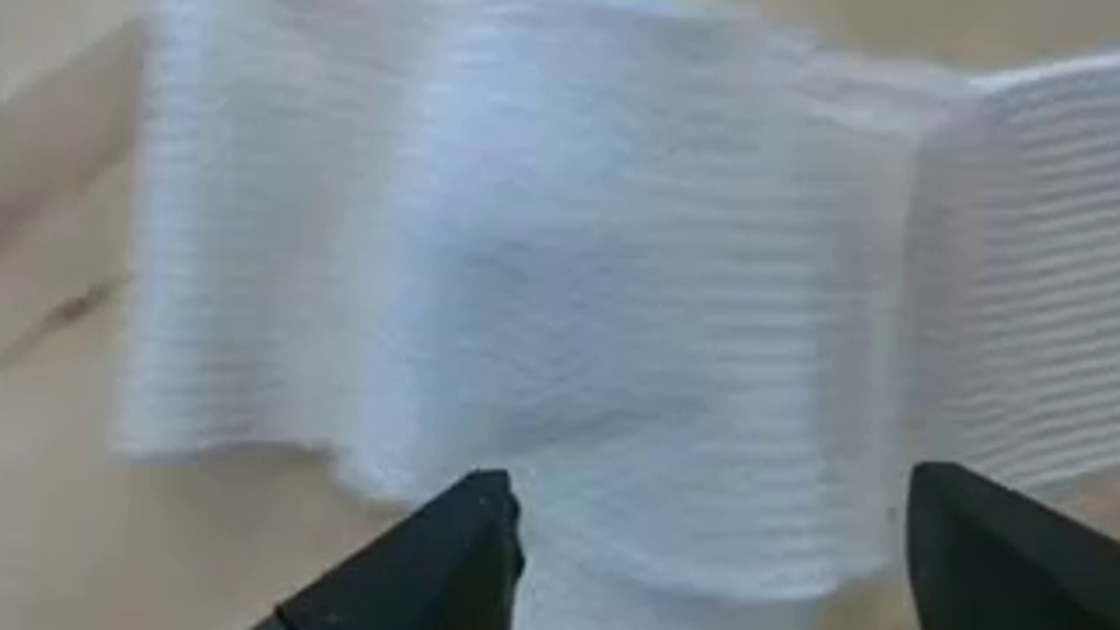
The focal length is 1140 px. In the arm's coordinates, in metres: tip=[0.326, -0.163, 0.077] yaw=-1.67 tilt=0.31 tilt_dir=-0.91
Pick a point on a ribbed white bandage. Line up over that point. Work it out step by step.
Ribbed white bandage: at (649, 257)
Going straight down, the gripper lands at: (569, 388)
Error right in the image ≈ 0.012 m
Error up in the image ≈ 0.020 m
Image right, in the arm's axes = (cos(yaw), sin(yaw)) = (cos(-1.67), sin(-1.67)) = (-0.099, -0.995)
Image up, in the arm's axes = (-sin(yaw), cos(yaw)) = (0.995, -0.099)
Move = error right × image right + error up × image up = 0.012 × (-0.099, -0.995) + 0.020 × (0.995, -0.099) = (0.019, -0.014) m
New position = tip + move = (0.326, -0.163) + (0.019, -0.014) = (0.345, -0.177) m
Length of the move = √(0.019² + (-0.014)²) = 0.024 m
Lined up already (within 0.02 m)? 0.024 ≥ 0.02, so no
